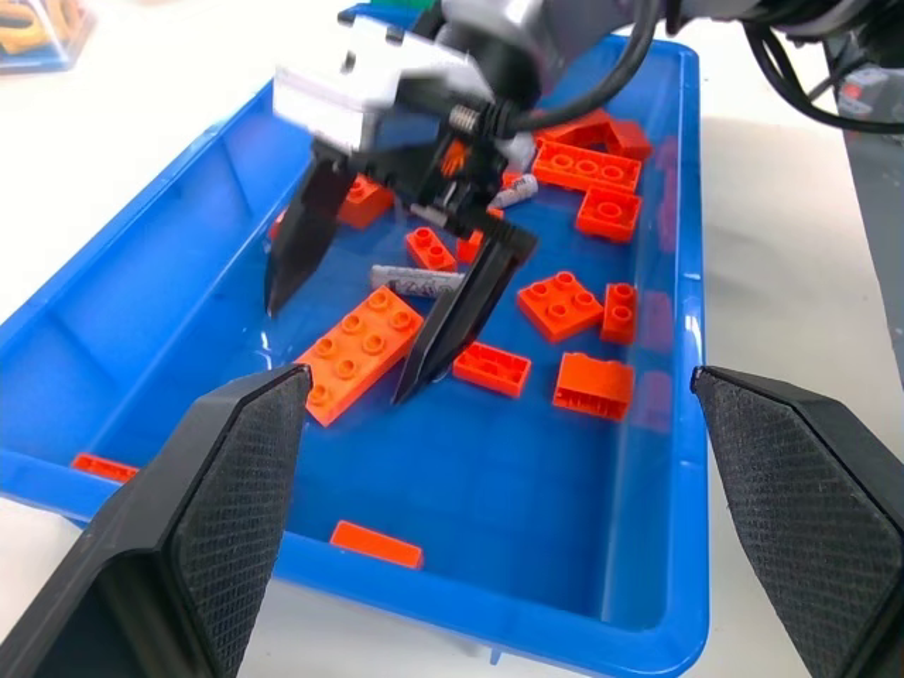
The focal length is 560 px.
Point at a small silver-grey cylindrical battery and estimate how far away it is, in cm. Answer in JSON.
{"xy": [526, 187], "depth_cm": 30.9}
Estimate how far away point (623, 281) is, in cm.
27.8
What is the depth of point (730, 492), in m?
0.09
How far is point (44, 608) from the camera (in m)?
0.05
